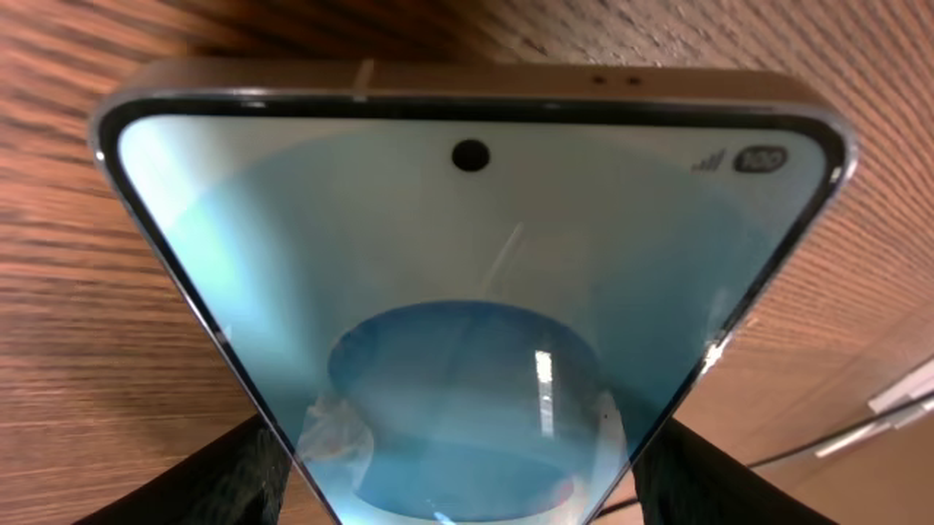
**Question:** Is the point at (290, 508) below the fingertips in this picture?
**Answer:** yes

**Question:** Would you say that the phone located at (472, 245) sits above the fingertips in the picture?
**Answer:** yes

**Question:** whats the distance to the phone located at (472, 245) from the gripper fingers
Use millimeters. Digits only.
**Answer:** 56

